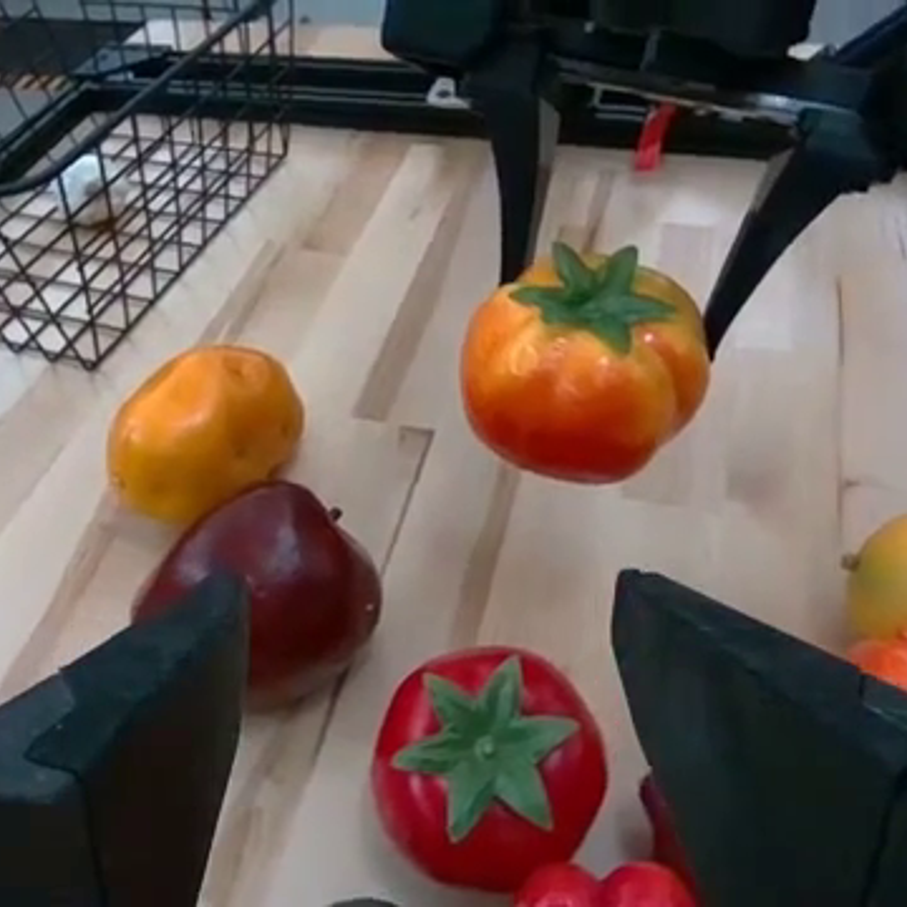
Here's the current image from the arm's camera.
<question>the 3d offset from hand to the red tomato seen at (490, 779) in hand frame
Measure in inches.</question>
<answer>1.0in right / 3.9in down / 3.1in forward</answer>
<question>Sideways move to line up with the dark maroon apple, please. Measure in inches.</question>
<answer>1.6in left</answer>
<question>Along the gripper's pointing direction, how far is the fingertip plane from the dark maroon apple? Measure in inches.</question>
<answer>5.7in</answer>
